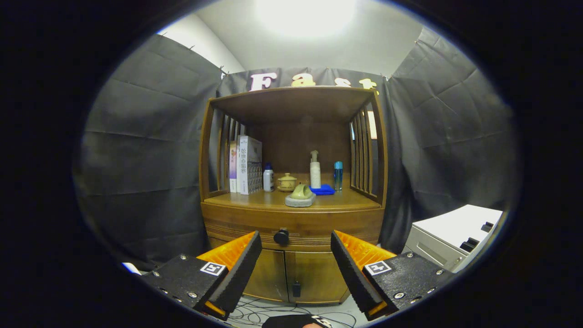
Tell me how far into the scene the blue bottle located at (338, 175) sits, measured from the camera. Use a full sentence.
As far as I can tell, the blue bottle located at (338, 175) is 603 mm from the camera.

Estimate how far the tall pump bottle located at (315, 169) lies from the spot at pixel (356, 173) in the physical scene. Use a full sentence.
The distance of the spot at pixel (356, 173) from the tall pump bottle located at (315, 169) is about 174 mm.

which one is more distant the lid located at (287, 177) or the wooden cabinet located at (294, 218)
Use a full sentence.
For the lid located at (287, 177) versus the wooden cabinet located at (294, 218), the deeper object is the lid.

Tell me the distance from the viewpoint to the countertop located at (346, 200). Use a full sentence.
Seen from the camera, the countertop located at (346, 200) lies at a depth of 427 mm.

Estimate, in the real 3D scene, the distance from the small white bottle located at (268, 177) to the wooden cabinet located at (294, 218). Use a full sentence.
The 3D distance between the small white bottle located at (268, 177) and the wooden cabinet located at (294, 218) comes to 283 mm.

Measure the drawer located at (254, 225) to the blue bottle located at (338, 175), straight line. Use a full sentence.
The real-world distance between the drawer located at (254, 225) and the blue bottle located at (338, 175) is approximately 400 mm.

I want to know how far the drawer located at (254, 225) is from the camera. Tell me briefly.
The depth of the drawer located at (254, 225) is 367 mm.

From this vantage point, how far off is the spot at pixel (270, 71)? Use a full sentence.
The camera is separated from the spot at pixel (270, 71) by 1231 mm.

